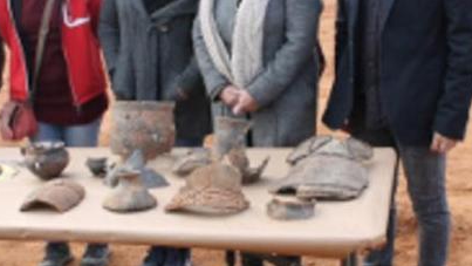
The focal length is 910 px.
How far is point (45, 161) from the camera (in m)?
3.639
